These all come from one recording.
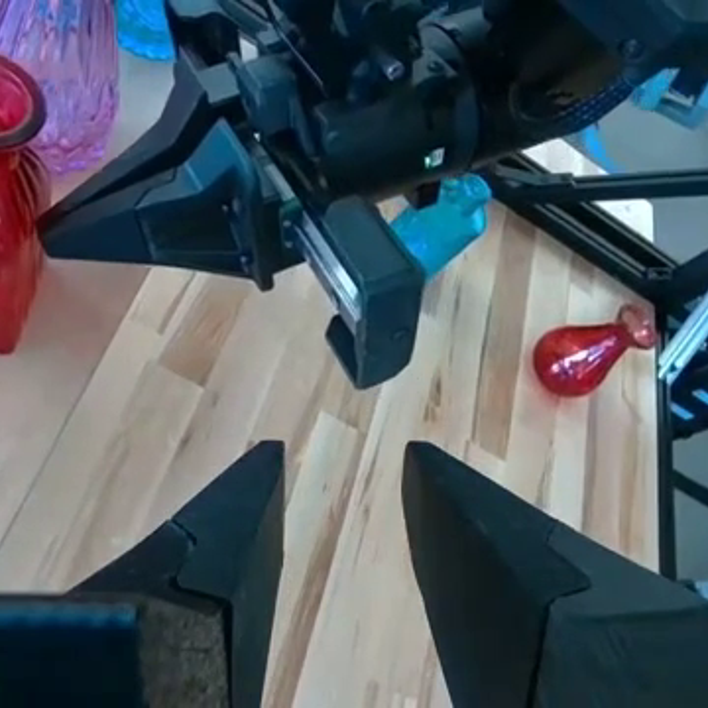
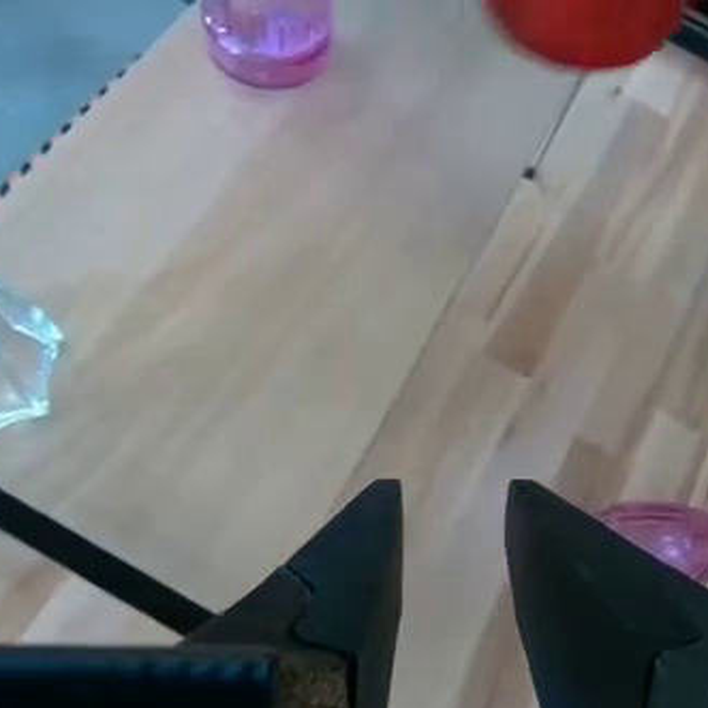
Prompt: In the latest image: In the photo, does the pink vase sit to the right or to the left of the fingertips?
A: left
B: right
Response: B

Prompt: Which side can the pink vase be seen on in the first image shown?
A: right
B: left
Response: B

